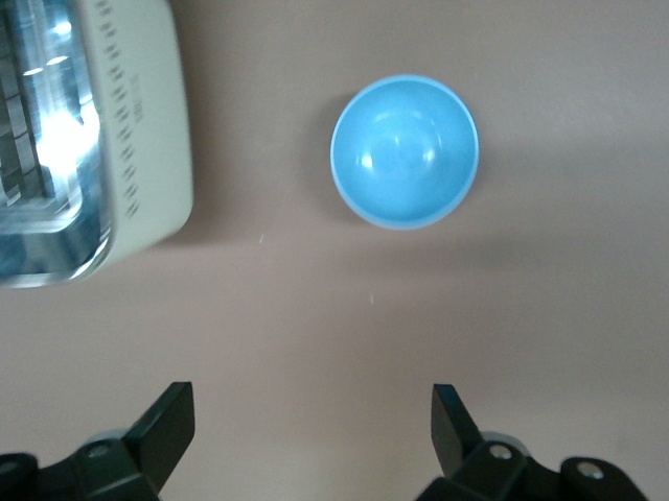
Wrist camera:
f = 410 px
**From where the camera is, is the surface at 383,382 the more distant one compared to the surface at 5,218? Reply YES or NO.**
YES

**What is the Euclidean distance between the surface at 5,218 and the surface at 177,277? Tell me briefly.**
Best guess: 7.9 inches.

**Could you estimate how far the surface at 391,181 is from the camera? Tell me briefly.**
16.3 inches, roughly.

